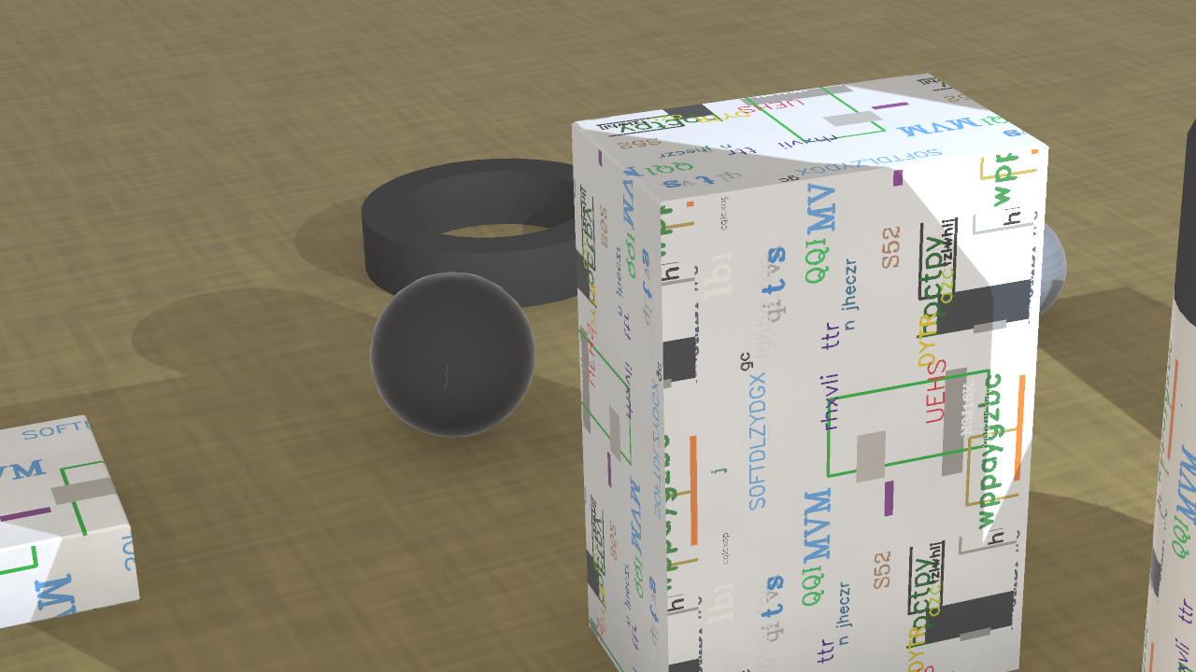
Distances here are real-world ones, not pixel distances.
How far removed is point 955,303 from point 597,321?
9.5 centimetres

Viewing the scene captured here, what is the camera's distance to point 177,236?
95.6 cm

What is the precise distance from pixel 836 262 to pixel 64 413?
351mm

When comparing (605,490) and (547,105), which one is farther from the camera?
(547,105)

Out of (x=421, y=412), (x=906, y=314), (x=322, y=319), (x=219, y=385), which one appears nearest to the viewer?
(x=906, y=314)

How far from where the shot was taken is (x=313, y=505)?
28.82 inches

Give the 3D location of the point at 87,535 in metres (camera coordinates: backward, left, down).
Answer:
(-0.665, 0.152, 0.059)

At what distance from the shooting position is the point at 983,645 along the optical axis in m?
0.622

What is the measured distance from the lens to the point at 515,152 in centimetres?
104.2

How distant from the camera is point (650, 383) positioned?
565mm

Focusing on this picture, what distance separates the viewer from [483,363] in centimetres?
74.3

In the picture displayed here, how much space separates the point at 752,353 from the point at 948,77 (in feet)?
1.959

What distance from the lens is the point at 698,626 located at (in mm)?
587

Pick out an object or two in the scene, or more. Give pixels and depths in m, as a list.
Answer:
- ball (452, 355): 0.740 m

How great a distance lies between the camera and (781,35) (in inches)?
47.27

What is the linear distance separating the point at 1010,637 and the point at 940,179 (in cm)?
14.3

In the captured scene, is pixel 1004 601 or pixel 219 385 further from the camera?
pixel 219 385

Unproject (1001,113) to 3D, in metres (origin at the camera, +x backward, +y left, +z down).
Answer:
(-1.073, -0.193, -0.107)
